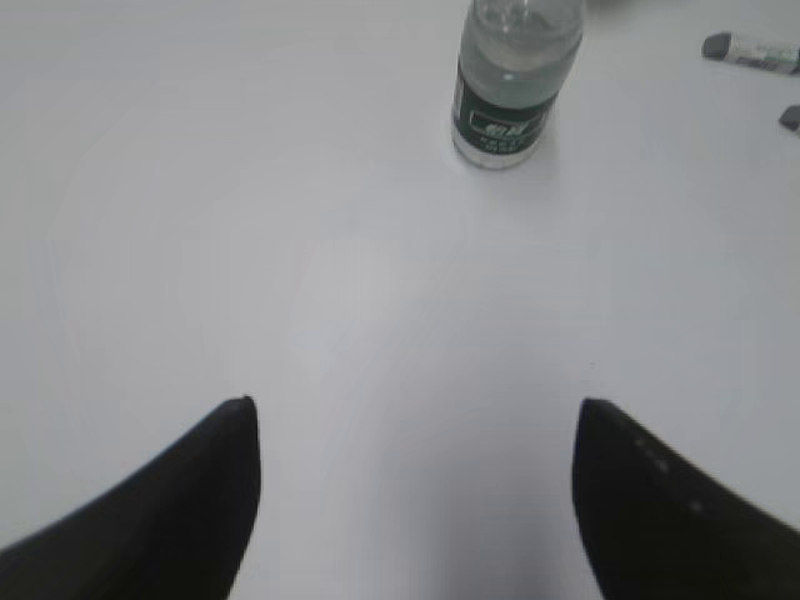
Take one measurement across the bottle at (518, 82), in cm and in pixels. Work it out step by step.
Physical span ≈ 5.4 cm
Endpoints: (458, 75), (560, 87)
Span in the image = √((560 − 458)² + (87 − 75)²) = 103 px
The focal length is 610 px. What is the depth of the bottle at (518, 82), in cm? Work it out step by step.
Depth = focal length × physical span ÷ span in the image = 610 × 5.4 ÷ 103 = 32.0 cm
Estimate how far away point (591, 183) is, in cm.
39.8
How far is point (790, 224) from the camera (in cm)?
38.7
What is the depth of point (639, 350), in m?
0.37
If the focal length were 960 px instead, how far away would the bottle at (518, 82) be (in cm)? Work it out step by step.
Depth = focal length × physical span ÷ span in the image = 960 × 5.4 ÷ 103 = 50.3 cm
